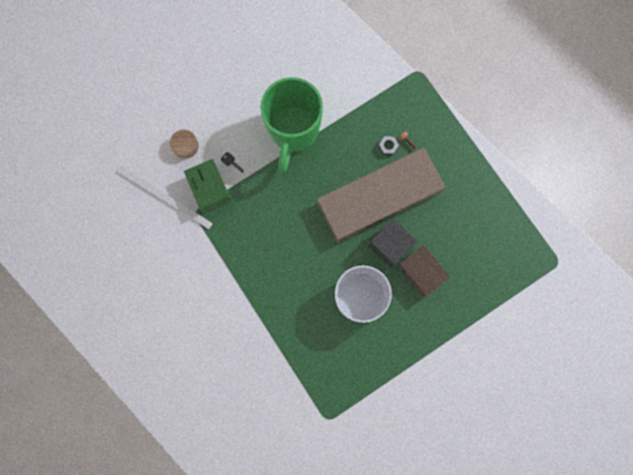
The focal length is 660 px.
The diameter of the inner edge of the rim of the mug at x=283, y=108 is 0.081 meters.
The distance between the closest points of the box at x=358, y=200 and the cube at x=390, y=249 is 0.010 meters.
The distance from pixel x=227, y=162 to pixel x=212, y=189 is 0.060 meters.
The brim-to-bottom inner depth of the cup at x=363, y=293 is 0.055 meters.
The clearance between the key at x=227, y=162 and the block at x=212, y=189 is 0.009 meters.
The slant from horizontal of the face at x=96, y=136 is 0°.
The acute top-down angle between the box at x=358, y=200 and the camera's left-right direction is 26°.
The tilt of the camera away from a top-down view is 10°.
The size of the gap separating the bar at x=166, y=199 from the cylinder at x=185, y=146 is 0.059 meters.
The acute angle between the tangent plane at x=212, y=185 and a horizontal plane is 0°.
